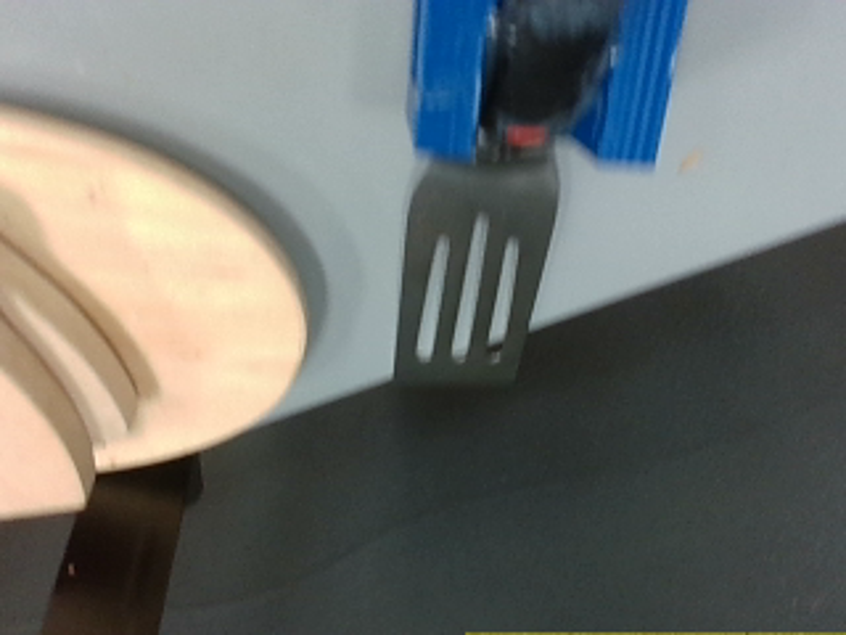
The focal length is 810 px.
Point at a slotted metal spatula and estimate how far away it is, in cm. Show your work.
Pixel: (482, 218)
Edges: (429, 167), (556, 204)
Size in the image = √((556 − 429)² + (204 − 167)²) = 132 px
Real size ≈ 3.7 cm
Distance from the camera = focal length × real size ÷ size in the image = 810 × 3.7 ÷ 132 = 22.7 cm
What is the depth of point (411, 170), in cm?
21.9
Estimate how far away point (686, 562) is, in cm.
34.8
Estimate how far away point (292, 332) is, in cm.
23.0
